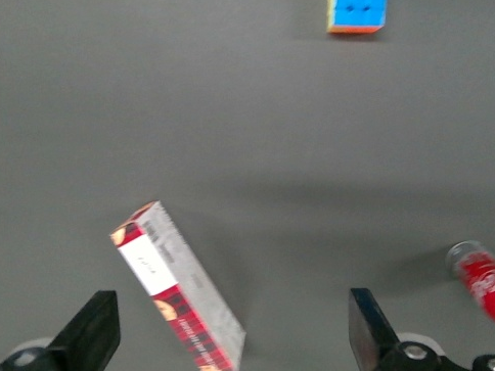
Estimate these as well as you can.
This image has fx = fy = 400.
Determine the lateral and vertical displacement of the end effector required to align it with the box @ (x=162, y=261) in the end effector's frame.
105 mm to the left, 118 mm down
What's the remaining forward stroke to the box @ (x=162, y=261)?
Approx. 304 mm
